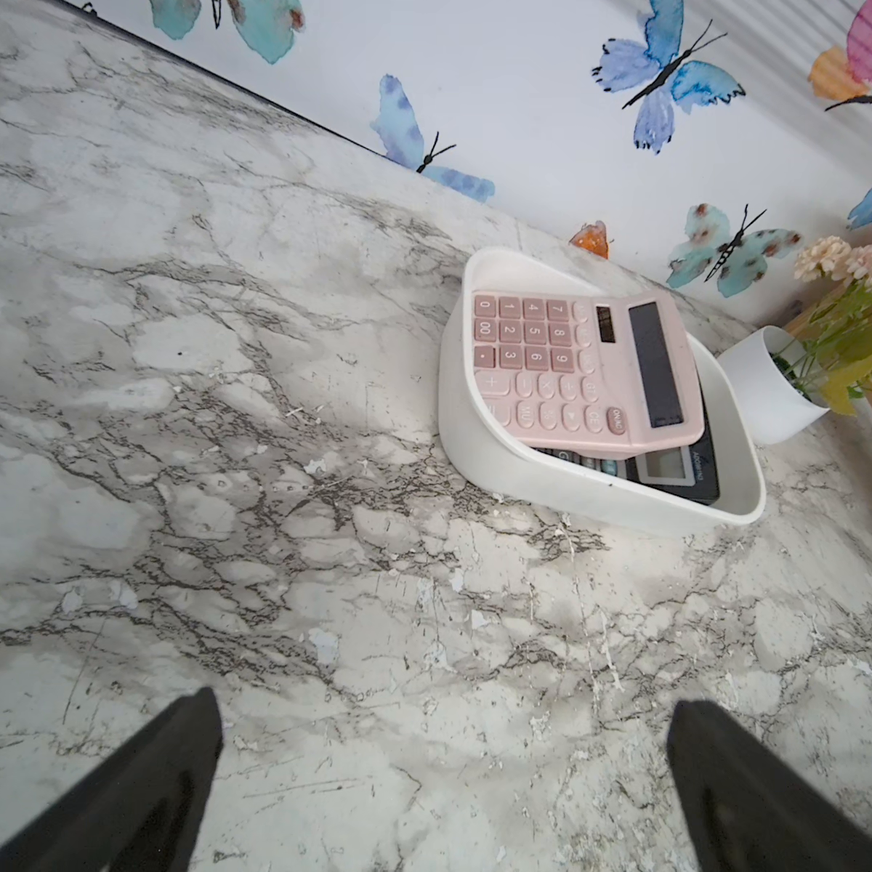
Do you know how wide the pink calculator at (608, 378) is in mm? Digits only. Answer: 128
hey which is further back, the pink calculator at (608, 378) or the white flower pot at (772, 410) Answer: white flower pot
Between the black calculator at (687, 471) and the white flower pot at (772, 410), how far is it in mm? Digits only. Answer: 212
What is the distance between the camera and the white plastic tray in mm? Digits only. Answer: 280
